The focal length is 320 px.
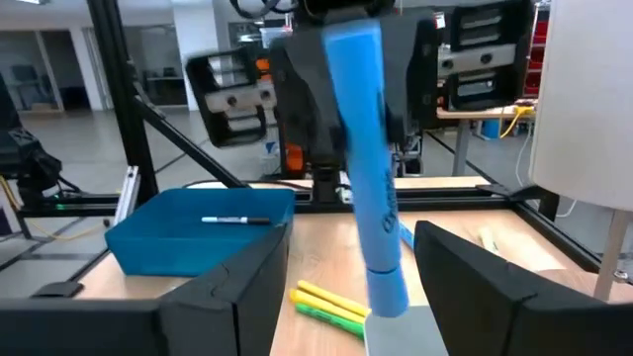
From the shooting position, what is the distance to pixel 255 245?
3.36 inches

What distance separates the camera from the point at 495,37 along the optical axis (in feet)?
0.56

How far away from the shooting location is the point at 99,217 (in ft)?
2.15

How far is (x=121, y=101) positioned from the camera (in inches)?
22.00

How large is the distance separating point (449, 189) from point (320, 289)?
0.40 metres

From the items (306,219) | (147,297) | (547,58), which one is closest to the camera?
(547,58)

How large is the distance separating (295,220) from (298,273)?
0.16 metres

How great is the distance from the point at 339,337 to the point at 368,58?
32.4cm

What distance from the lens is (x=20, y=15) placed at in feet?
14.07

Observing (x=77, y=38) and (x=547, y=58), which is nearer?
(x=547, y=58)

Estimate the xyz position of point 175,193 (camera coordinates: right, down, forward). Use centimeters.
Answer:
(-25.9, 2.6, 57.9)

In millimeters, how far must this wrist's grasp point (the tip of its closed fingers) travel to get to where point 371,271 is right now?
30

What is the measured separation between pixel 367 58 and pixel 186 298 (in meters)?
0.09

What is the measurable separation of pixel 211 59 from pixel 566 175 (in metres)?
0.29

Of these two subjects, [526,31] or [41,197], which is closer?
[526,31]

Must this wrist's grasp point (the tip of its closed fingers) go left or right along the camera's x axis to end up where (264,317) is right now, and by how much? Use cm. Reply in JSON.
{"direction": "left", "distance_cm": 2.3}

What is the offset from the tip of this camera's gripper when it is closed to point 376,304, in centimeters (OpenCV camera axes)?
(1.4, 3.4, 2.4)

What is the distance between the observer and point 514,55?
0.555 feet

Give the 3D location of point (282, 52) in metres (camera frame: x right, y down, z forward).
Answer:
(-0.018, -0.063, 0.160)

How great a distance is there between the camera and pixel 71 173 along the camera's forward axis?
3.13m

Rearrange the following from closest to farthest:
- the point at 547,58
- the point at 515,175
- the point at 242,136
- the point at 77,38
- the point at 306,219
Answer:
the point at 242,136, the point at 547,58, the point at 306,219, the point at 515,175, the point at 77,38

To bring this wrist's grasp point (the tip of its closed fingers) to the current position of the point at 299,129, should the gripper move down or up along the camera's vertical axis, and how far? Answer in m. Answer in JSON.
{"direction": "up", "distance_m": 0.046}

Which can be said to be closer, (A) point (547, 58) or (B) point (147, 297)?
(A) point (547, 58)

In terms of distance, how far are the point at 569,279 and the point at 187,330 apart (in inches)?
18.20

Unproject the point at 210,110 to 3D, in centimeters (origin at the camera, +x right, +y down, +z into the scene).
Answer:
(-6.3, -4.0, 18.7)

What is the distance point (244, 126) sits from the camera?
20.4 centimetres

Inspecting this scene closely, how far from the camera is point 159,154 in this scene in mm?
3697
